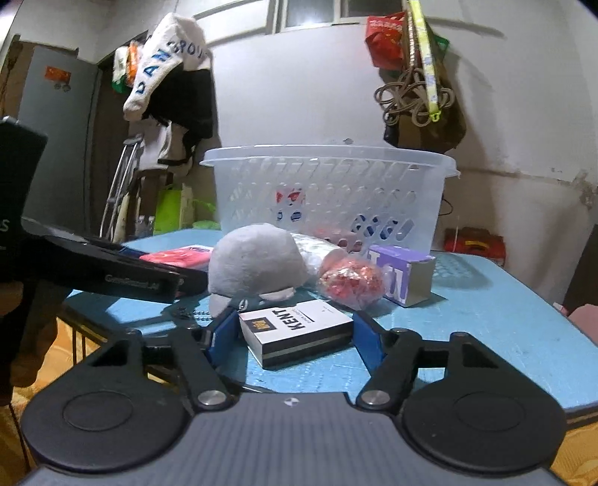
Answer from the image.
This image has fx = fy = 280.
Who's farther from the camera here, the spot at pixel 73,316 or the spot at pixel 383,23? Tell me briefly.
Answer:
The spot at pixel 383,23, I'd say.
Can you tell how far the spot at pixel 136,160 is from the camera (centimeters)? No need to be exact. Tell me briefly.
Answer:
About 149 cm from the camera.
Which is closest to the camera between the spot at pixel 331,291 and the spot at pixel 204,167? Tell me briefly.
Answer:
I'd say the spot at pixel 331,291.
